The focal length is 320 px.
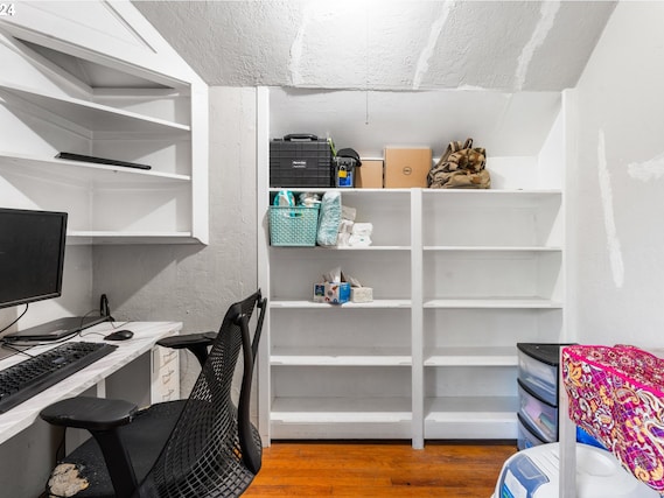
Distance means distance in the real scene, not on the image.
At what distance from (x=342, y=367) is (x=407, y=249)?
0.98 metres

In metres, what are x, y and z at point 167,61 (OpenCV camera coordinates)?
(-0.86, -0.99, 1.71)

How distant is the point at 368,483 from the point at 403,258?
1.32 meters

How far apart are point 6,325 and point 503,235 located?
280cm

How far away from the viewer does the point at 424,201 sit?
2232 mm

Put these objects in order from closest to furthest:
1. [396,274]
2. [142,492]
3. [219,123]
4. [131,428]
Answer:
[142,492] → [131,428] → [219,123] → [396,274]

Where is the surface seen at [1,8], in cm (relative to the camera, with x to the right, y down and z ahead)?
(-132, -96, 131)

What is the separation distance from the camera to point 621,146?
5.07 ft

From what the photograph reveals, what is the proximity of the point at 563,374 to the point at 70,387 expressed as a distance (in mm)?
1469

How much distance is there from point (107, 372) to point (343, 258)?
4.80 feet

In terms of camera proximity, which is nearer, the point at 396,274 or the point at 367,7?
the point at 367,7

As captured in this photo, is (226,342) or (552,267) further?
(552,267)

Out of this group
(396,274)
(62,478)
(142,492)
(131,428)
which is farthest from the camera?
(396,274)

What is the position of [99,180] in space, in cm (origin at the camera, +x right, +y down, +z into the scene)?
(-134, -40, 189)

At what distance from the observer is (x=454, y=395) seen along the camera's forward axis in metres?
2.26

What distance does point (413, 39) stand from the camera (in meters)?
1.73

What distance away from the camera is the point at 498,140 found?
2196 millimetres

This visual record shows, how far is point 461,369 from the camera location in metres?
2.25

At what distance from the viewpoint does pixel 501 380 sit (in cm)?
226

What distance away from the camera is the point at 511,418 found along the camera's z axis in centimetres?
194

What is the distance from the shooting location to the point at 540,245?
2.18 m

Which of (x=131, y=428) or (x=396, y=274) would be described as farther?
(x=396, y=274)

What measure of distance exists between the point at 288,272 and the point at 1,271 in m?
1.41
